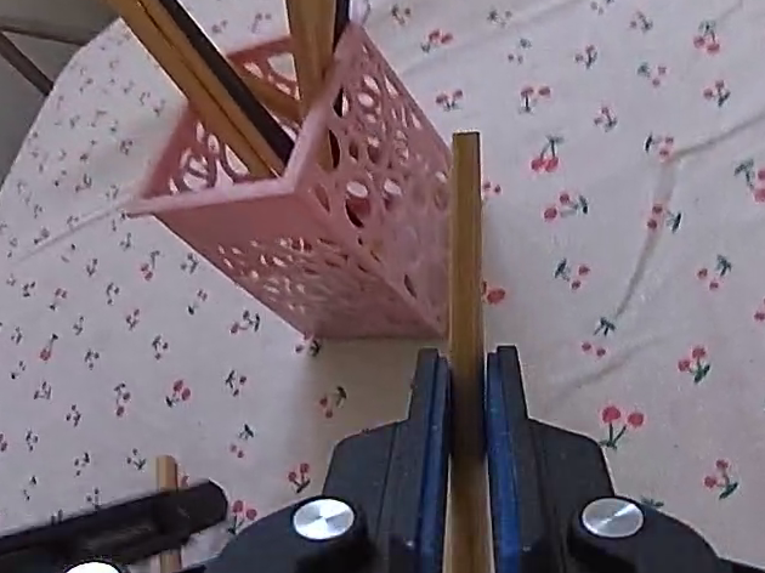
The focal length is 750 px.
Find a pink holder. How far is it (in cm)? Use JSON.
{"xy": [343, 240], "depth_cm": 22.6}
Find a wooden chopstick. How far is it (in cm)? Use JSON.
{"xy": [470, 543], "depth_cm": 12.1}
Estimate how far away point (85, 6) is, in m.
0.98
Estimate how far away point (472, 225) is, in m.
0.14
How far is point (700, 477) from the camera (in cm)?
20.8
